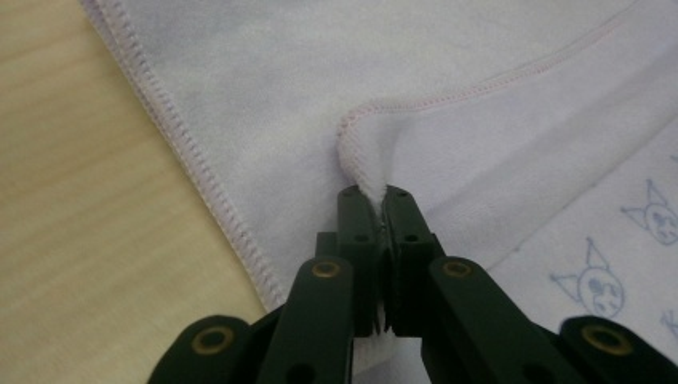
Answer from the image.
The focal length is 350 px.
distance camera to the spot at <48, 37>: 12 cm.
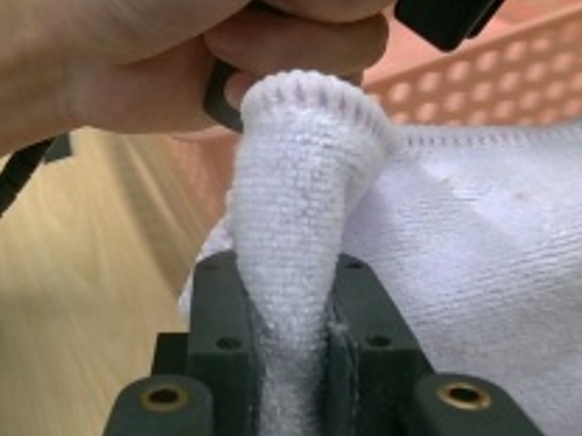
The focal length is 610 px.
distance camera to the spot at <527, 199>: 11 cm.
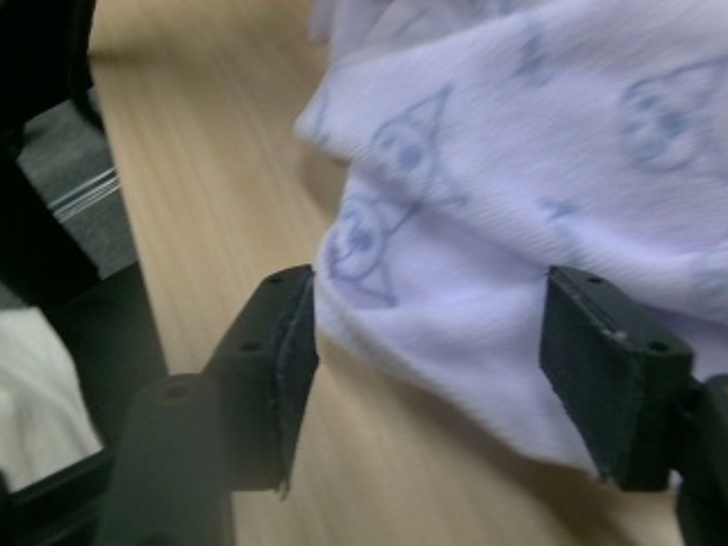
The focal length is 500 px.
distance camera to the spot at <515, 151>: 14 cm.
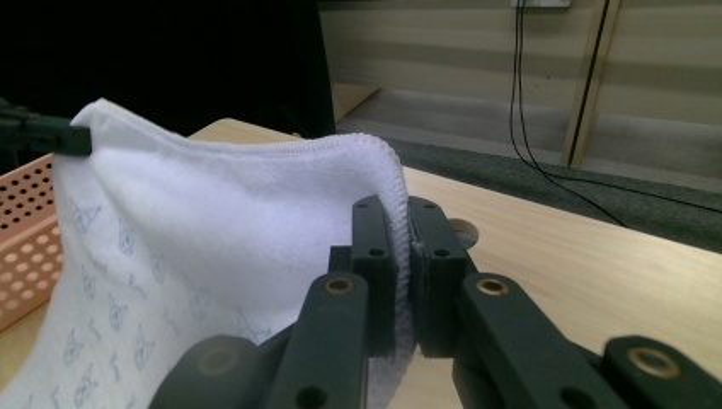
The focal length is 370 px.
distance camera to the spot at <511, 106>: 141 cm.
